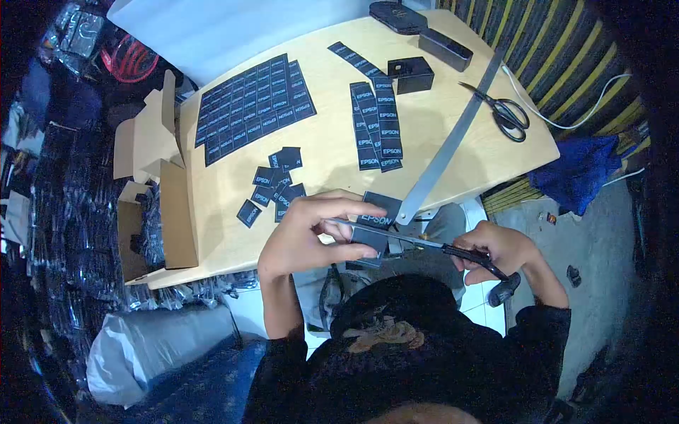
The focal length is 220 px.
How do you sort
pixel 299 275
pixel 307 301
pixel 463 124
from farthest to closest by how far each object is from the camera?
1. pixel 299 275
2. pixel 307 301
3. pixel 463 124

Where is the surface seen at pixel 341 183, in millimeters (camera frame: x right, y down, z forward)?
(26, -54, 384)

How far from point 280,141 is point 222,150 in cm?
15.6

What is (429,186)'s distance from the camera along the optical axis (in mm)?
345

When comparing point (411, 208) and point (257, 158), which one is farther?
point (257, 158)

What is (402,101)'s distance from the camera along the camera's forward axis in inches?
14.83

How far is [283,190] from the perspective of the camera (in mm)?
407

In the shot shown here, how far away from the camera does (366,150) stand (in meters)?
0.38

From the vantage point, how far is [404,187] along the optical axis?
354 millimetres

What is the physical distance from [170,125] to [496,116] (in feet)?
2.64

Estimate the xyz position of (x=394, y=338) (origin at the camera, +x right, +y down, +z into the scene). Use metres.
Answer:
(0.108, 0.201, 0.296)

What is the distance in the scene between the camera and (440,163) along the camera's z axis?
0.35m

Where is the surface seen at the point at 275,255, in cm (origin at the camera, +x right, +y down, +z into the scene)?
(-5.4, 4.3, 22.0)

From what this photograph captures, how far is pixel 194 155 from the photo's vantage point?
1.598 feet

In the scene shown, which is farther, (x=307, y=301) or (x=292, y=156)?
(x=307, y=301)

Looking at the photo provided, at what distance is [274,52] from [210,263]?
0.59 metres

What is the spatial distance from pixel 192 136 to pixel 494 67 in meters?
0.85

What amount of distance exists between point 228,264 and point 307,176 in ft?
0.82

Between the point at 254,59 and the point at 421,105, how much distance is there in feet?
1.60

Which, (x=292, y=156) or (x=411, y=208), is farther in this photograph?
(x=292, y=156)

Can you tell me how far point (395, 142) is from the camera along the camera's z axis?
372 mm

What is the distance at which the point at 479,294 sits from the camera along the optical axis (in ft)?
3.08

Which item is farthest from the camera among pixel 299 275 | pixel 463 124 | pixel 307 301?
pixel 299 275
